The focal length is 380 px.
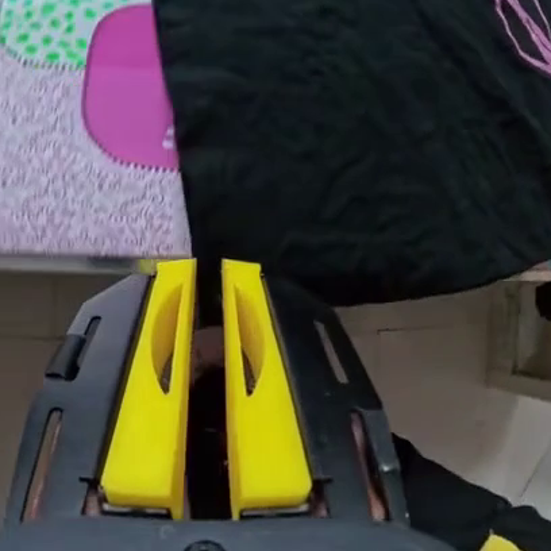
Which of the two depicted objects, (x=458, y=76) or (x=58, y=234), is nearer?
(x=58, y=234)

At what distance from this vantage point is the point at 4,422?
28.98 inches

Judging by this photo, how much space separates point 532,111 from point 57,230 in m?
0.51

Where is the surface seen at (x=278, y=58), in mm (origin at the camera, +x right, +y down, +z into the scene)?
(6, -156, 249)

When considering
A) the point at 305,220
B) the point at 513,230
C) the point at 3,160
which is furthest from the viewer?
the point at 513,230

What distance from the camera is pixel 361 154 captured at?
27.5 centimetres

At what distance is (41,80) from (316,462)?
0.24 meters

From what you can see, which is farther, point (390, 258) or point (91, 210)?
point (390, 258)

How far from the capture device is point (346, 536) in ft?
0.17

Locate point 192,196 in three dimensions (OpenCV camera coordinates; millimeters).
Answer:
(-49, -47, 218)

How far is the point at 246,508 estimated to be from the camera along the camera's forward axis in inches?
2.44

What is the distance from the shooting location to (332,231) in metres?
0.26

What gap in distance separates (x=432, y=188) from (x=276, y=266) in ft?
0.54

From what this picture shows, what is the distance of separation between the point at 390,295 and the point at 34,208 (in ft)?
0.83

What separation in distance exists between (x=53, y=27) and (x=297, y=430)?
0.26 metres

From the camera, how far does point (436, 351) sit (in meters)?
1.29

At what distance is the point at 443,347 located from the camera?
1.31 m

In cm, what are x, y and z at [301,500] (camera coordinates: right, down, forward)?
(0.6, 4.2, 6.4)

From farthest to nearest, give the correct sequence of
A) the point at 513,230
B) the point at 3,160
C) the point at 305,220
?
the point at 513,230
the point at 305,220
the point at 3,160

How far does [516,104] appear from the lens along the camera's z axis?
14.28 inches

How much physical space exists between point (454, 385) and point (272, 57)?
1.41 meters

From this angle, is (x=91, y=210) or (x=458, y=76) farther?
(x=458, y=76)

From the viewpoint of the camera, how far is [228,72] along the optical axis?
0.762 ft
